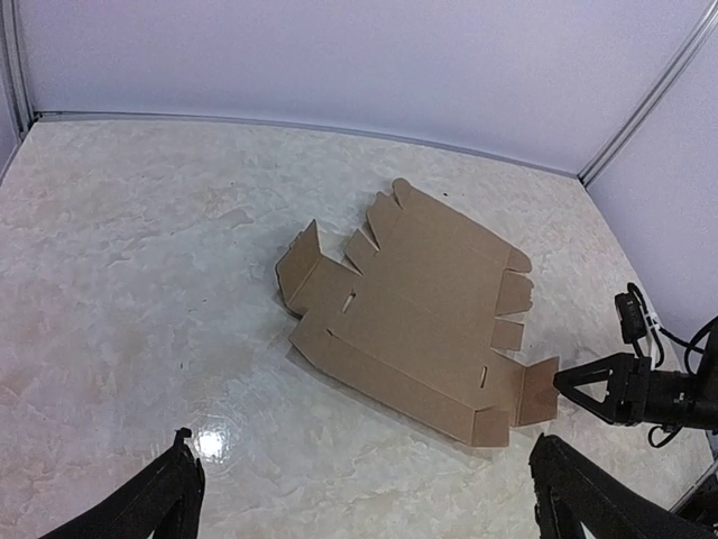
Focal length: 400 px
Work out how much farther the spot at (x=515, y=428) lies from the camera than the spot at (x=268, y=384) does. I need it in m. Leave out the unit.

0.053

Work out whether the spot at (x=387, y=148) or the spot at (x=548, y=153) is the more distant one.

spot at (x=548, y=153)

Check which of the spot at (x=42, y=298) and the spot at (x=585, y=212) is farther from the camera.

spot at (x=585, y=212)

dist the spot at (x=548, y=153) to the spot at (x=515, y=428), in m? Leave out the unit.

0.643

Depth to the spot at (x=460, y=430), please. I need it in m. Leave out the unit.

0.381

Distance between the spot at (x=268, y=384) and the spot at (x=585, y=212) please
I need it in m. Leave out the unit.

0.736

